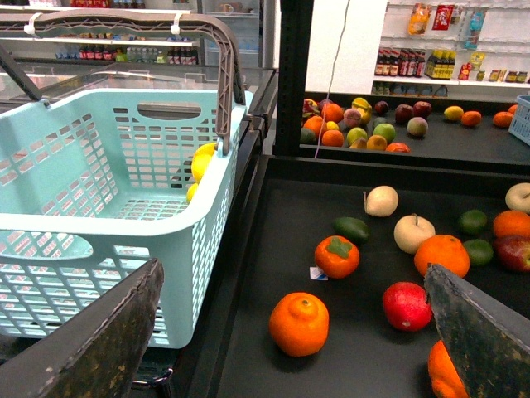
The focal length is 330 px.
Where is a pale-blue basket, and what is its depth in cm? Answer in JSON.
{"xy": [519, 128], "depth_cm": 137.4}
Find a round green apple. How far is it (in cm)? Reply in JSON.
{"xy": [356, 133], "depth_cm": 119.9}
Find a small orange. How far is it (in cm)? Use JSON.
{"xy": [299, 321], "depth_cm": 47.9}
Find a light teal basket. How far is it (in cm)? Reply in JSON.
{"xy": [96, 178], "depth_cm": 52.1}
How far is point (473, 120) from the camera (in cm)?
148.0
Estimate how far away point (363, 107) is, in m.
1.561
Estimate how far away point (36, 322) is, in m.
0.312
